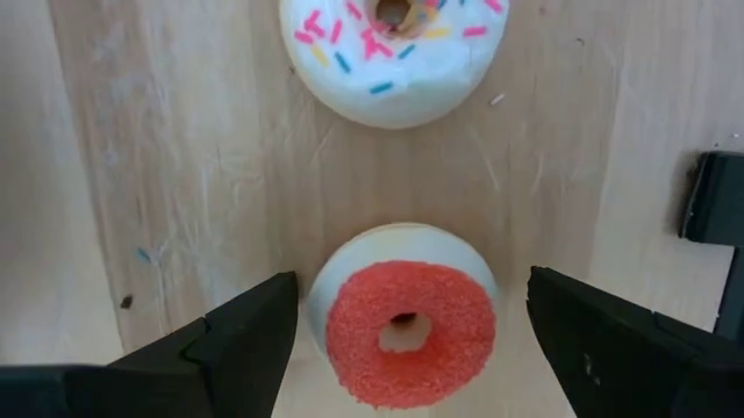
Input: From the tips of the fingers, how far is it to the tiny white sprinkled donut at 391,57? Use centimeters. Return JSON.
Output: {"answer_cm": 6.1}
